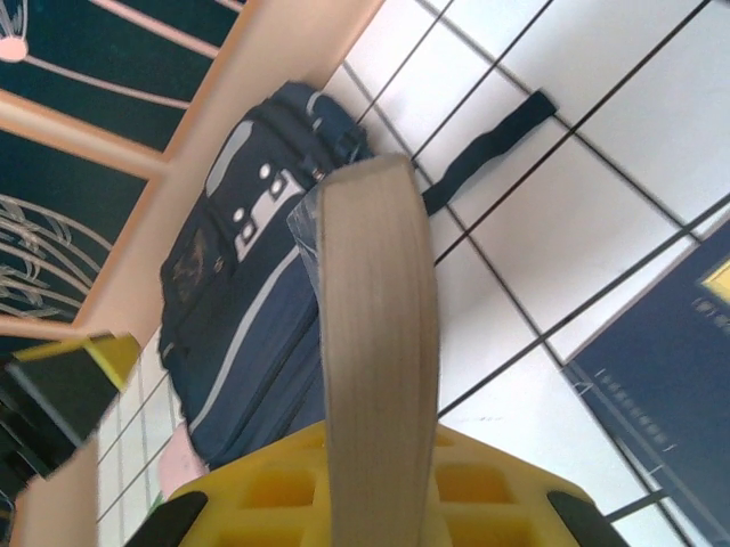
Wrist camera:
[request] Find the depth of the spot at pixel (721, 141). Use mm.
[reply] 240 millimeters
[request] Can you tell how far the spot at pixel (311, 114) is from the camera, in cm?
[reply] 45.1 centimeters
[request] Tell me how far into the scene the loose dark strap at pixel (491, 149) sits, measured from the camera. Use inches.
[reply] 13.4 inches
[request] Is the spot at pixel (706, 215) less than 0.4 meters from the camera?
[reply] yes
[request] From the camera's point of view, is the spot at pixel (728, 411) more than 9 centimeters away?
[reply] yes
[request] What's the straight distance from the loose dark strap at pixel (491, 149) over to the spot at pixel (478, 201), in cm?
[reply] 3.9 centimeters
